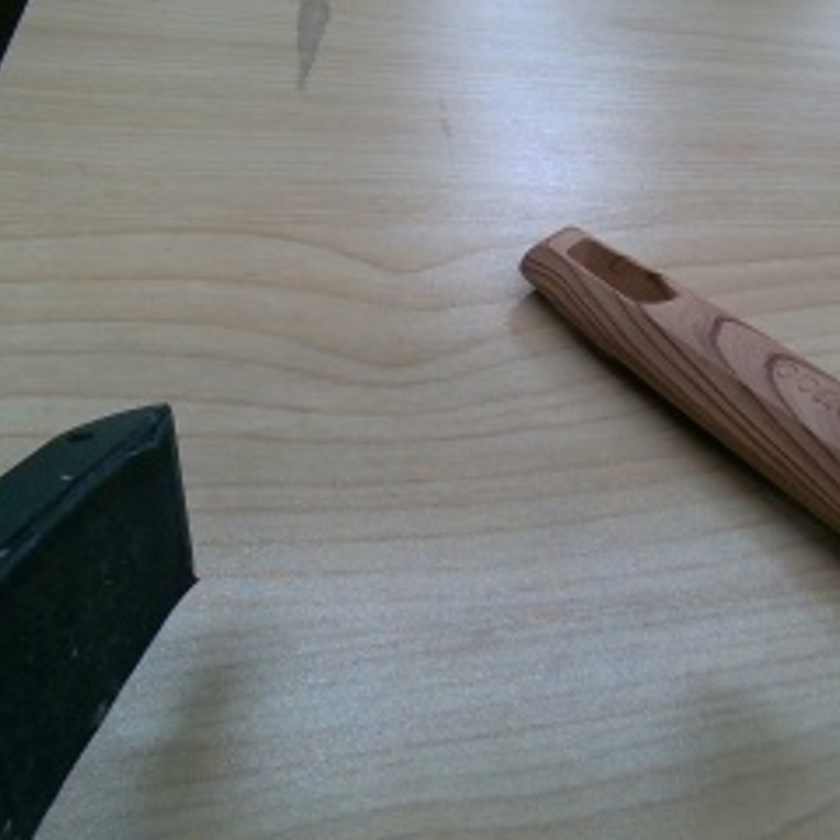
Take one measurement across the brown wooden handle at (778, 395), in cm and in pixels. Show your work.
Physical size ≈ 1.9 cm
Edges: (736, 450), (804, 361)
Size in the image = √((804 - 736)² + (450 - 361)²) = 112 px
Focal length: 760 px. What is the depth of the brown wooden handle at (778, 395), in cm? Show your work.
Depth = focal length · physical size / size in the image = 760 · 1.9 / 112 = 12.9 cm
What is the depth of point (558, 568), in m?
0.122
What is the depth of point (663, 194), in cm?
18.1
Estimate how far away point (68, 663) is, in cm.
6.6
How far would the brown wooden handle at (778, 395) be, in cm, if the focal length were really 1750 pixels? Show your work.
Depth = focal length · physical size / size in the image = 1750 · 1.9 / 112 = 29.7 cm
